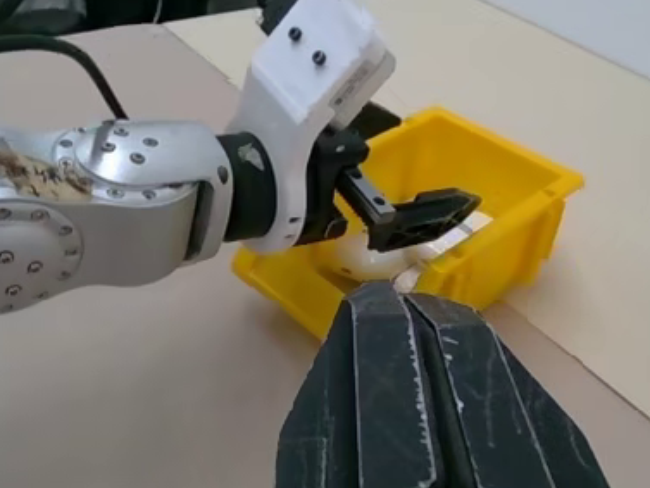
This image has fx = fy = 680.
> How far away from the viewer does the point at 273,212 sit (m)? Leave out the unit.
0.300
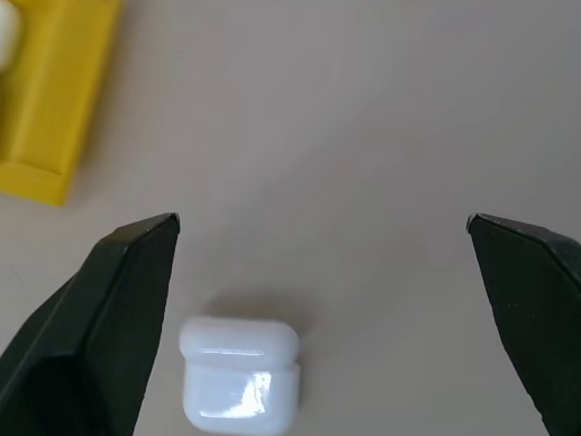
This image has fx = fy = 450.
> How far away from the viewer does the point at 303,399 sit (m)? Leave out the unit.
0.193
